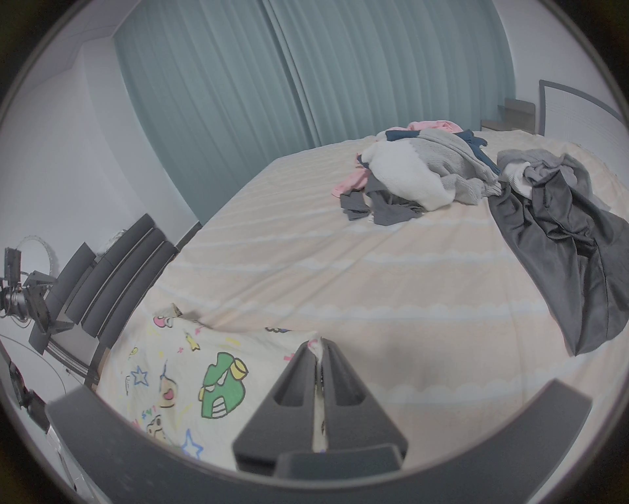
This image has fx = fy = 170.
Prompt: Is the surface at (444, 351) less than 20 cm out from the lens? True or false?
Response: true

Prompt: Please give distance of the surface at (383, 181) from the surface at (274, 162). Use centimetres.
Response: ~96.9 cm

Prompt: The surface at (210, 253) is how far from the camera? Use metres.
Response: ~0.376 m

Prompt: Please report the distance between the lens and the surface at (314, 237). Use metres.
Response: ~0.291 m

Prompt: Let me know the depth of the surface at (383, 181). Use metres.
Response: ~0.250 m

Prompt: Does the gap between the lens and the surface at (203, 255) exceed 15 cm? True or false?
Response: true

